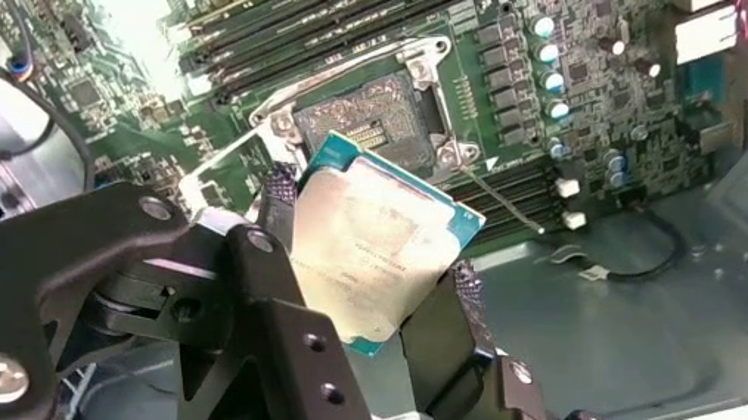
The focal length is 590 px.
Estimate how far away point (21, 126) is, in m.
0.312
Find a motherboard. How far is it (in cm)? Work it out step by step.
Location: (512, 70)
Endpoints: (46, 92), (722, 92)
Span in the image = 722 - 46 = 676 px
Actual span ~ 32.3 cm
Depth = focal length * actual span / span in the image = 590 * 32.3 / 676 = 28.2 cm
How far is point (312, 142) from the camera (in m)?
0.295
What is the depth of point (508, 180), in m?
0.306
